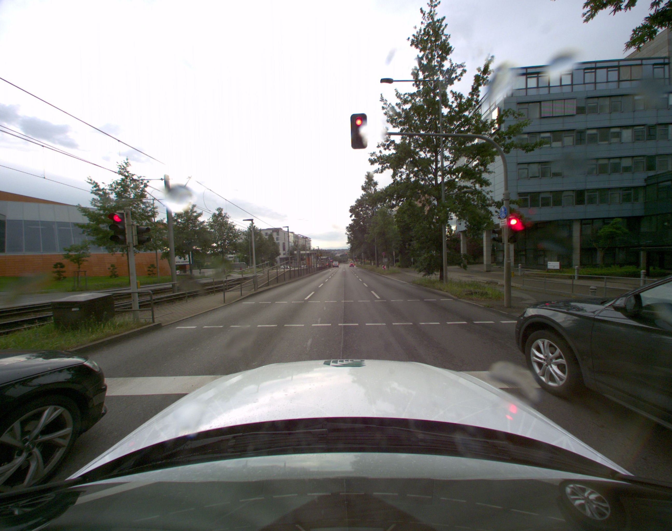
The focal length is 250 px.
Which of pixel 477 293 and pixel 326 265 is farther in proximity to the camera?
pixel 326 265

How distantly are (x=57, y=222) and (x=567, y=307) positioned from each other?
56331mm

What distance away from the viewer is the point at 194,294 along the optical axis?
46.4 ft

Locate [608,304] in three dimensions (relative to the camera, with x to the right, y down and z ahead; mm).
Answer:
(2273, 335, 2137)

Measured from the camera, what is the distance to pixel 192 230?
1597 inches

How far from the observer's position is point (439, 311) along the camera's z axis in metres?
7.95

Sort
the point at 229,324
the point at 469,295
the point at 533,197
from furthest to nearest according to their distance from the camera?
the point at 533,197
the point at 469,295
the point at 229,324

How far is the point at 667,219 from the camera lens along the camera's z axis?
29.0 m

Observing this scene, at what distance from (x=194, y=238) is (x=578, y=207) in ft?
171

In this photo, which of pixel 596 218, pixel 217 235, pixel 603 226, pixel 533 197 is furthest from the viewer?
pixel 217 235

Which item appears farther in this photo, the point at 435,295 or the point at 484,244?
the point at 484,244

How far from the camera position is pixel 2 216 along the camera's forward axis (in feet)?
109

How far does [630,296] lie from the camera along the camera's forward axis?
2.44 meters

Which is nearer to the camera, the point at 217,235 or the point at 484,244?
the point at 484,244

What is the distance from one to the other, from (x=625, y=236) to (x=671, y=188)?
18.7 ft

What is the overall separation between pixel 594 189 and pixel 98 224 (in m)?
56.9

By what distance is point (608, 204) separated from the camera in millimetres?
28701

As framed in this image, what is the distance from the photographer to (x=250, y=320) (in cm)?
716

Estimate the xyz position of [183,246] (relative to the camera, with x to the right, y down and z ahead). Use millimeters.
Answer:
(-24807, -2711, 39767)

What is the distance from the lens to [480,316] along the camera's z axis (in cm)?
707

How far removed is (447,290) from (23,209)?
179ft

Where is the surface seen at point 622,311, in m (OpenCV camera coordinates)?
(2.42, 0.40, 2.16)

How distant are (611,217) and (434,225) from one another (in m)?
27.9
